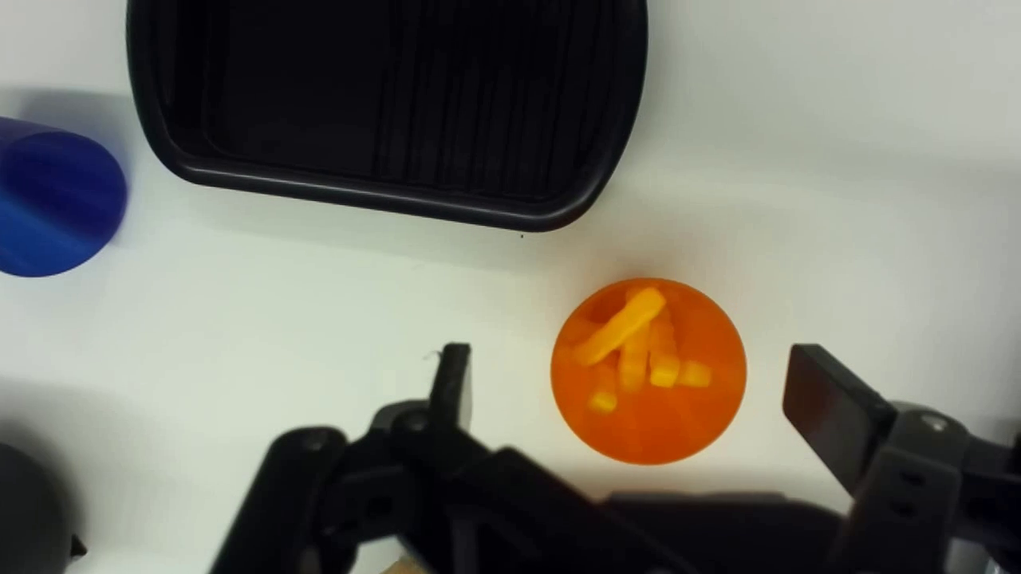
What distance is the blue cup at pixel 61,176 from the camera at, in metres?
0.335 metres, roughly.
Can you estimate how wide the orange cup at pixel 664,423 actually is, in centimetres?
Looks like 9.0 centimetres.
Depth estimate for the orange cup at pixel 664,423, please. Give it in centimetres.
It's 27.0 centimetres away.
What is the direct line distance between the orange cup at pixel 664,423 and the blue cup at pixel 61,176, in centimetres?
About 35.8 centimetres, straight-line.
